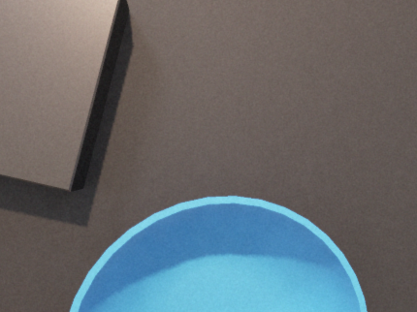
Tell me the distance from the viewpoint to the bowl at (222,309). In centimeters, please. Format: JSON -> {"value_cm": 18.7}
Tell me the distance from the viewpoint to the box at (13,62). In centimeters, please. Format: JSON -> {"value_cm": 16.1}
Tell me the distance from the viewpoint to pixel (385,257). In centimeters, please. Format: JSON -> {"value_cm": 20.1}
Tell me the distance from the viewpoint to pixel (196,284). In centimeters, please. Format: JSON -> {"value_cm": 18.6}
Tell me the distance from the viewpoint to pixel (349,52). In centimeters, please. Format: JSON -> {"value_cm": 20.3}
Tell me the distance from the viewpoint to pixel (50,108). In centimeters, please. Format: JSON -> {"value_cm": 16.1}
